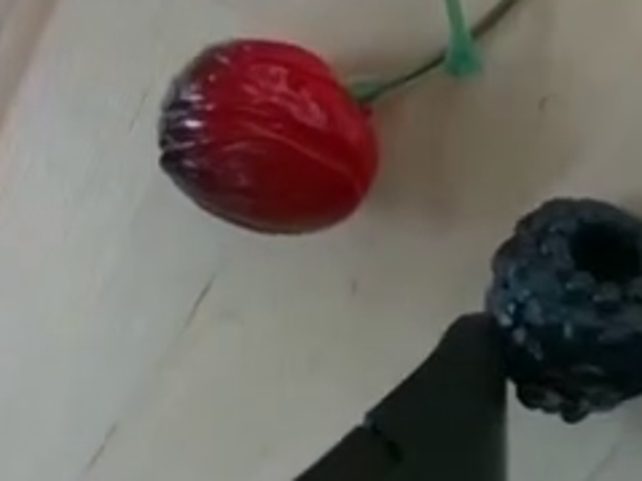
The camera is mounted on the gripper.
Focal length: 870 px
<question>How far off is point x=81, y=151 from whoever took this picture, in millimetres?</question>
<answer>137</answer>
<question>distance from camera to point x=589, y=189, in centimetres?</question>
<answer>11.6</answer>
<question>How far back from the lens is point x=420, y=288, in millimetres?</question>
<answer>128</answer>
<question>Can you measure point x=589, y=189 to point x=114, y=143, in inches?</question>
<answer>2.7</answer>
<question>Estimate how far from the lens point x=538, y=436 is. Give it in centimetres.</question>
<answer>12.8</answer>
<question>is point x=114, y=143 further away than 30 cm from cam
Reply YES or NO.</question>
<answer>NO</answer>
